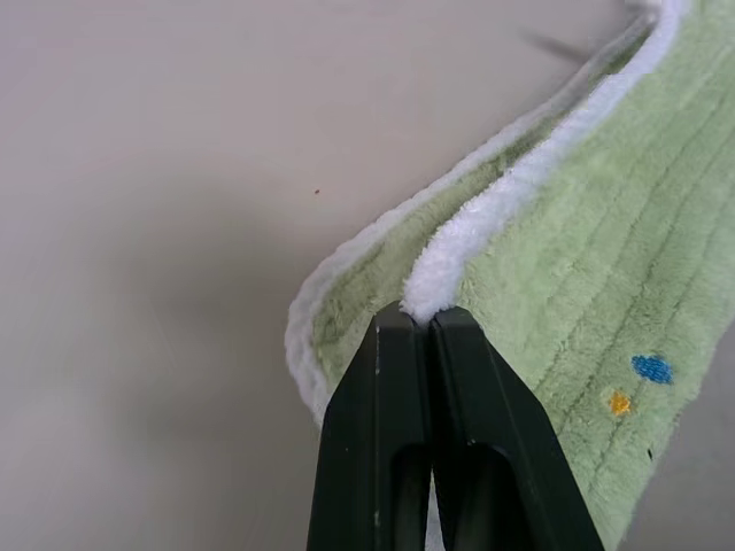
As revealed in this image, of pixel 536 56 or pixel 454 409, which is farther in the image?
pixel 536 56

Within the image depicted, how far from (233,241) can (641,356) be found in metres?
0.14

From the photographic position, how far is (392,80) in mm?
213

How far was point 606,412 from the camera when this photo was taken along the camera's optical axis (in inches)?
4.91

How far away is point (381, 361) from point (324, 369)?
5.1 centimetres

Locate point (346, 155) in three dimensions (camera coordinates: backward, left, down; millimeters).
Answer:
(-186, 9, -49)

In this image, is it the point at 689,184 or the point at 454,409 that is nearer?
the point at 454,409

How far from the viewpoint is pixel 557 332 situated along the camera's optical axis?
0.13 meters

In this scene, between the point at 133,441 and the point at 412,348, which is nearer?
the point at 412,348

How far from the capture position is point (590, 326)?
0.441 ft

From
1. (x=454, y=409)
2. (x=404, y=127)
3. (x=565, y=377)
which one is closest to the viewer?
(x=454, y=409)

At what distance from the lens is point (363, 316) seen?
12.1cm

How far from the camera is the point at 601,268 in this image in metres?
0.14

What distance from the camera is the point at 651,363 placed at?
0.14 meters

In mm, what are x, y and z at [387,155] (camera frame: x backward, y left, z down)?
(-187, -8, -50)

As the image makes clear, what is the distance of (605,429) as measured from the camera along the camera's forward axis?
0.402 feet

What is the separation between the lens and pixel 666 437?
0.13m

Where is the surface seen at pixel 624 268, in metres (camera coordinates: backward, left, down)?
(-0.147, -0.084, -0.003)

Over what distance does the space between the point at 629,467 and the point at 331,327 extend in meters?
0.09

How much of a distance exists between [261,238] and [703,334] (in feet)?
0.49

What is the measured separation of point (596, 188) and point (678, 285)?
0.04 metres

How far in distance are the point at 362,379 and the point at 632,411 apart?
0.323 ft

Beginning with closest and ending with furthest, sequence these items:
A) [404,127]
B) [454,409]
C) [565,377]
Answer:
[454,409]
[565,377]
[404,127]
